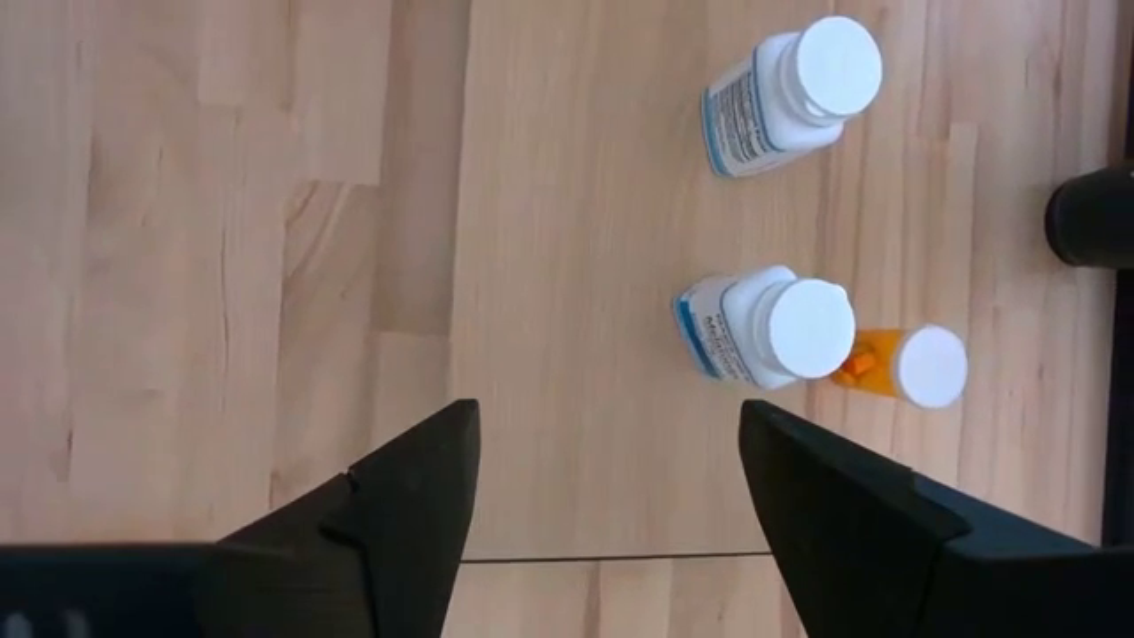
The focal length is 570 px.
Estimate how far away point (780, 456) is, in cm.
8.9
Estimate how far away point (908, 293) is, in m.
0.386
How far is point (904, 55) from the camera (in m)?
0.385
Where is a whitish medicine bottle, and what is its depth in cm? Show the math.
Position in the image: (776, 105)
Edge pixels: (703, 131), (880, 57)
Size in the image = sqrt((880 - 703)^2 + (131 - 57)^2) = 192 px
Real size: about 8.6 cm
Distance from the camera = focal length * real size / size in the image = 570 * 8.6 / 192 = 25.5 cm
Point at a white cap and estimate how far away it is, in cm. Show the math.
Position in the image: (931, 364)
Edge pixels: (916, 402), (948, 330)
Size in the image = sqrt((948 - 916)^2 + (402 - 330)^2) = 79 px
Real size: about 4.5 cm
Distance from the camera = focal length * real size / size in the image = 570 * 4.5 / 79 = 32.5 cm
